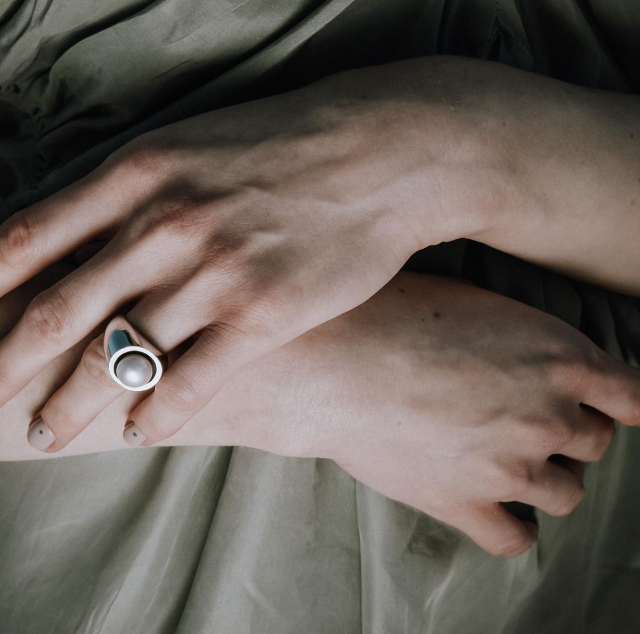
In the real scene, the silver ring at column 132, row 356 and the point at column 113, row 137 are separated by 11 cm, point to point.
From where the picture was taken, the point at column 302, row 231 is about 37 cm away.
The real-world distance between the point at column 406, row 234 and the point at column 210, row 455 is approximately 13 cm.
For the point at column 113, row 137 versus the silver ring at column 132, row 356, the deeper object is the point at column 113, row 137.
